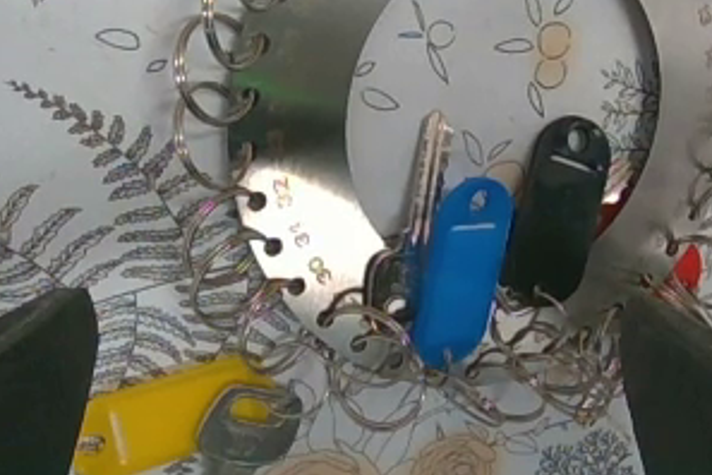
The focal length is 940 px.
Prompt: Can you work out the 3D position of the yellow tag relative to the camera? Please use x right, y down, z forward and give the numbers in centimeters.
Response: (-4.9, 4.8, 20.6)

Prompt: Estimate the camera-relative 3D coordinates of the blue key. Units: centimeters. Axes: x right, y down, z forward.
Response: (2.5, 0.8, 21.9)

